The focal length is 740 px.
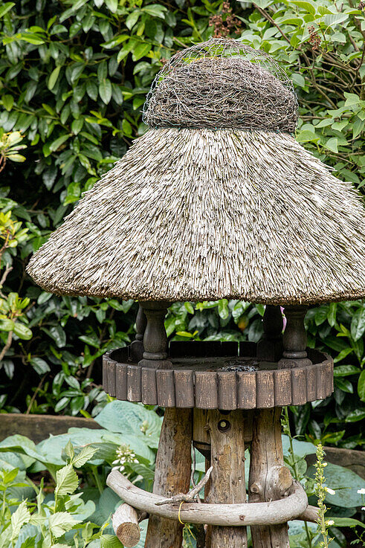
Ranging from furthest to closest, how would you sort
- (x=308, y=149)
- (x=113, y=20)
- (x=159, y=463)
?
(x=113, y=20) → (x=308, y=149) → (x=159, y=463)

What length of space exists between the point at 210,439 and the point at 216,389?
37 cm

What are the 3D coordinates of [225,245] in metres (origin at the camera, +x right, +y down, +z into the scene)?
(0.12, -0.08, 2.09)

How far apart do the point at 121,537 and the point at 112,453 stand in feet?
4.51

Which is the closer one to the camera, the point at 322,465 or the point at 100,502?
the point at 322,465

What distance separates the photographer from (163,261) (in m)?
2.08

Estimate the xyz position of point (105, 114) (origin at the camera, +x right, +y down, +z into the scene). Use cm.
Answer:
(-48, -98, 460)

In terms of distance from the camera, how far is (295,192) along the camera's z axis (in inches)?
88.8

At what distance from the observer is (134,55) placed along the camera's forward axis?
4.14 meters

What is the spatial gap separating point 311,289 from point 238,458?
0.65 metres

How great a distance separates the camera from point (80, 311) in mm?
4511

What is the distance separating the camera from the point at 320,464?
2.19 metres

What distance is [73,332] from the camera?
15.8ft

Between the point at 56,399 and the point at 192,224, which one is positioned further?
the point at 56,399

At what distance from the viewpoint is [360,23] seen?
2.96 meters

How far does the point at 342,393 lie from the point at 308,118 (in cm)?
154

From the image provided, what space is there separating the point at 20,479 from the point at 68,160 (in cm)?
183

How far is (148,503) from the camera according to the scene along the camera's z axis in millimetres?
2345

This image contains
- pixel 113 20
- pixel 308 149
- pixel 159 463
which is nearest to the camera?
pixel 159 463

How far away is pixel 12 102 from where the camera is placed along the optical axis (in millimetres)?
4526

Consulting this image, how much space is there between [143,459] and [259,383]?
5.42ft

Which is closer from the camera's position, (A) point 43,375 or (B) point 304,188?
(B) point 304,188

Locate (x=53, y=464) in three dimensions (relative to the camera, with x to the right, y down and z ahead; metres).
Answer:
(-0.63, 0.92, 3.64)
